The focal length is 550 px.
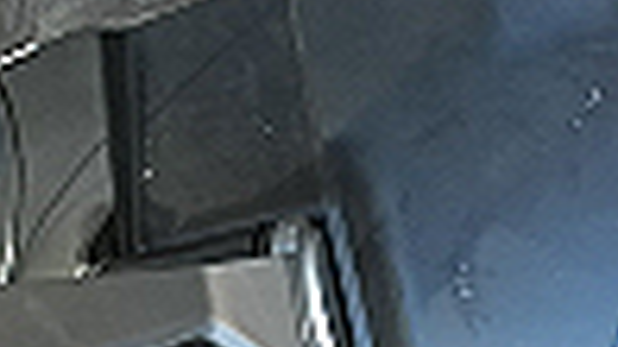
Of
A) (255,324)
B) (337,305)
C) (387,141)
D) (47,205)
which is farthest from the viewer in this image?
(47,205)

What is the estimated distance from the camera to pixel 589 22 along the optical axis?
0.40 metres

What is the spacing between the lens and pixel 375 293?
1.296 feet

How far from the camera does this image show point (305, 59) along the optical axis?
0.46m

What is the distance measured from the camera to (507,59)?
41.0 cm

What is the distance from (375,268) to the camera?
400 mm

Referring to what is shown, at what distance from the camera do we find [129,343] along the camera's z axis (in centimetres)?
18.0

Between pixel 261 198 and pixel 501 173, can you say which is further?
pixel 261 198

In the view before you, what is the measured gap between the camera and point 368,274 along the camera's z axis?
1.312 ft

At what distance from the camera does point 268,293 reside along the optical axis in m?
0.29

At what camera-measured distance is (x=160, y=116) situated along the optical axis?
521 millimetres

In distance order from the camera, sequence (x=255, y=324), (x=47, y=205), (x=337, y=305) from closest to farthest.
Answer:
(x=255, y=324), (x=337, y=305), (x=47, y=205)

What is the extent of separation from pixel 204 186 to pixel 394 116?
174mm

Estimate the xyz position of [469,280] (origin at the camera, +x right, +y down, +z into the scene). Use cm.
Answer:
(10.8, 7.3, 38.1)

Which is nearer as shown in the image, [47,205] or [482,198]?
[482,198]

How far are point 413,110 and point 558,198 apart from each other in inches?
4.55

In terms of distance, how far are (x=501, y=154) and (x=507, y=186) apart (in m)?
0.02

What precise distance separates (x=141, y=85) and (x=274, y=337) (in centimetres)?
34.7

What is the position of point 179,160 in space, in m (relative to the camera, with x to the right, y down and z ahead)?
(-0.119, -0.011, 0.498)

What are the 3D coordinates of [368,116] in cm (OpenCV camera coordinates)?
(4.4, -4.3, 42.9)

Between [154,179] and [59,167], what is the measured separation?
0.301 feet

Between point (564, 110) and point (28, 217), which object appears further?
point (28, 217)

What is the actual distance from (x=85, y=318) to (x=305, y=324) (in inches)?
6.84
